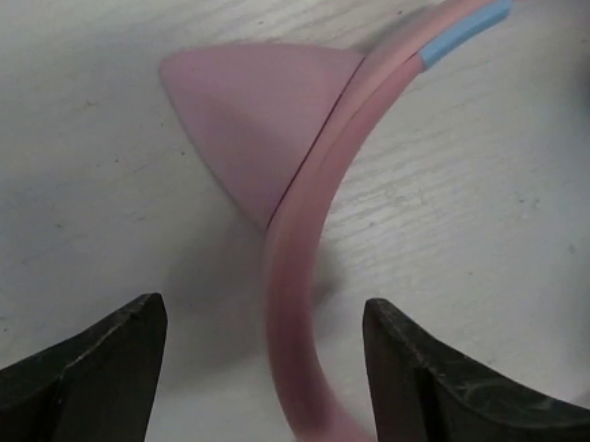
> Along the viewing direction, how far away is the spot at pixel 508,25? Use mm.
It's roughly 155 millimeters from the lens.
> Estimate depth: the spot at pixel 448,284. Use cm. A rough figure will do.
Its depth is about 17 centimeters.
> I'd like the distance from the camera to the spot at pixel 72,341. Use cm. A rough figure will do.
It's roughly 11 centimeters from the lens.
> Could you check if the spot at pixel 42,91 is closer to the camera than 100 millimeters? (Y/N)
N
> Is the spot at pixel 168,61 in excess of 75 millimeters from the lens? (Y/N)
Y
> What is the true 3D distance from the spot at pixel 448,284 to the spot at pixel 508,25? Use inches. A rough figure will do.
About 3 inches, straight-line.
